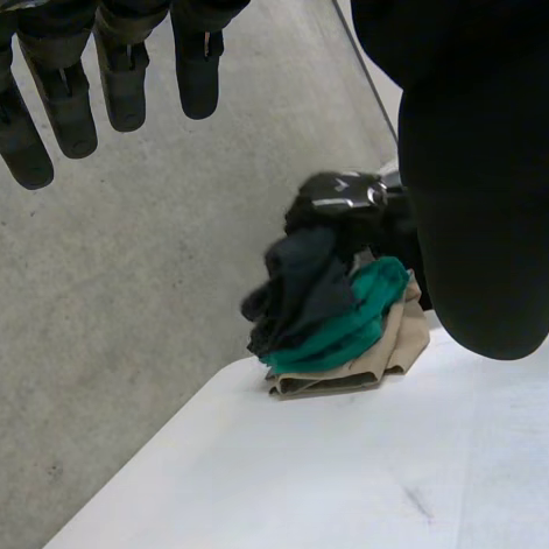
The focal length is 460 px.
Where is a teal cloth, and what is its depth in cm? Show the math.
Position in the image: (345, 337)
Opposite edges: (294, 372), (406, 270)
Span in the image = √((406 − 294)² + (372 − 270)²) = 151 px
True span ≈ 21.7 cm
Distance from the camera = focal length × true span ÷ span in the image = 460 × 21.7 ÷ 151 = 66.1 cm
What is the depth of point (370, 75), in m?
2.199
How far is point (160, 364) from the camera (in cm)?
88.7
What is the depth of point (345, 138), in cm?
198.9
